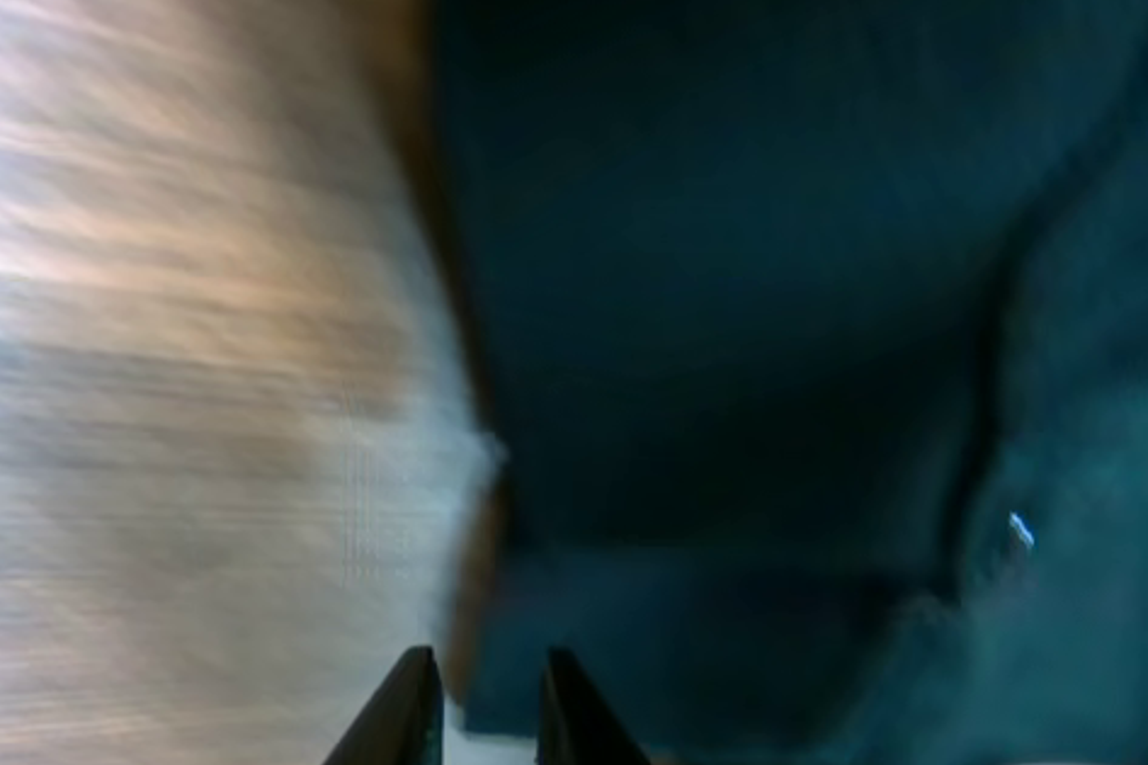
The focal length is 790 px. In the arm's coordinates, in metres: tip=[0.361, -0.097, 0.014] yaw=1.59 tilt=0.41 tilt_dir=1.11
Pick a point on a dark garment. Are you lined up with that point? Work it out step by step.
Dark garment: at (865, 197)
Spot straight below the gripper: (423, 531)
Gap right in the picture ~ 0.057 m
Gap up in the picture ~ 0.047 m
Picture right, in the arm's axes = (cos(yaw), sin(yaw)) = (cos(1.59), sin(1.59)) = (-0.019, 1.000)
Picture up, in the arm's axes = (-sin(yaw), cos(yaw)) = (-1.000, -0.019)
Move = gap right * picture right + gap up * picture up = 0.057 * (-0.019, 1.000) + 0.047 * (-1.000, -0.019) = (-0.048, 0.056) m
Target = tip + move = (0.361, -0.097) + (-0.048, 0.056) = (0.313, -0.041) m
Distance to move = sqrt((-0.048)**2 + 0.056**2) = 0.074 m
Lined up (within 0.02 m)? 0.074 >= 0.02, so no
